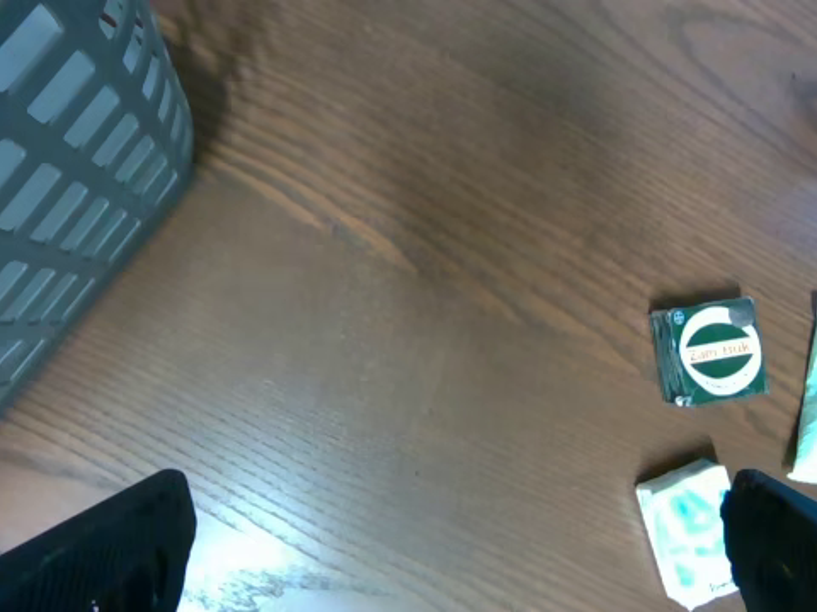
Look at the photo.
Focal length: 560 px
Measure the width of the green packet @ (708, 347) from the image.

2.5 inches, roughly.

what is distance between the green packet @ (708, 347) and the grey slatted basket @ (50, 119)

I'd say 13.7 inches.

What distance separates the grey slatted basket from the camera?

Maybe 7.2 inches.

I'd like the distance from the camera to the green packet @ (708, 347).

Estimated at 13.6 inches.

